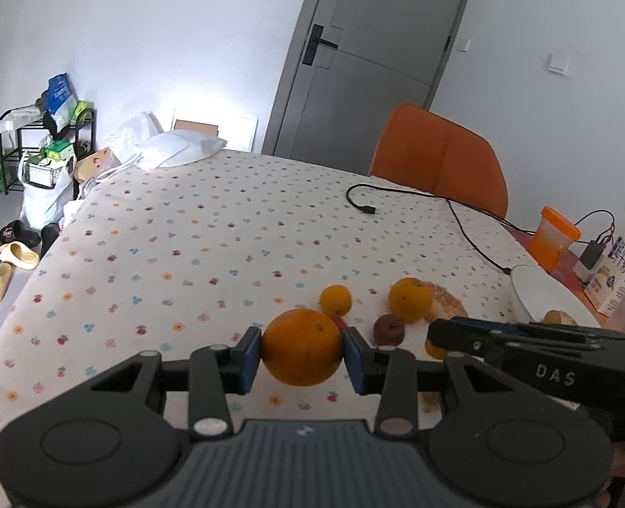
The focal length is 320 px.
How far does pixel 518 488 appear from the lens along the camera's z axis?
0.035m

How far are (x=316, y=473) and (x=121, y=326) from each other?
180 millimetres

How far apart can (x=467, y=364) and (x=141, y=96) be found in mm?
1811

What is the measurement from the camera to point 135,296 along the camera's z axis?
0.200 metres

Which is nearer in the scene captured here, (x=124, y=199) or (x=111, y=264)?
(x=111, y=264)

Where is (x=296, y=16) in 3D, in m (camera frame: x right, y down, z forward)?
(-0.072, -1.199, 1.273)

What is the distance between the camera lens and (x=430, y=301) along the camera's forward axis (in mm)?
261

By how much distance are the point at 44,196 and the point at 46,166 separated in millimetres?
149

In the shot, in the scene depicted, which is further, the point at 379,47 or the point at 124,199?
the point at 379,47

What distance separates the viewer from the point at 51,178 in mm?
1061

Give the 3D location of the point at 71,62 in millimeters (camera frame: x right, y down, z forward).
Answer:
(-1302, -1057, 1102)

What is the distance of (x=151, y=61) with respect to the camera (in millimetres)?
1258

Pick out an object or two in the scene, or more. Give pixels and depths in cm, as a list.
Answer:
- floral tablecloth (189, 247): 26.1 cm
- big orange (302, 346): 12.7 cm

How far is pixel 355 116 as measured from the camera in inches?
64.85

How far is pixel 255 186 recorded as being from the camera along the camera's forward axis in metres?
0.401

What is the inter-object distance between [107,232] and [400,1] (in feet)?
5.984

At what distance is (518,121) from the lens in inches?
41.12

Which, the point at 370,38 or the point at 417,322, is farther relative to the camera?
the point at 370,38
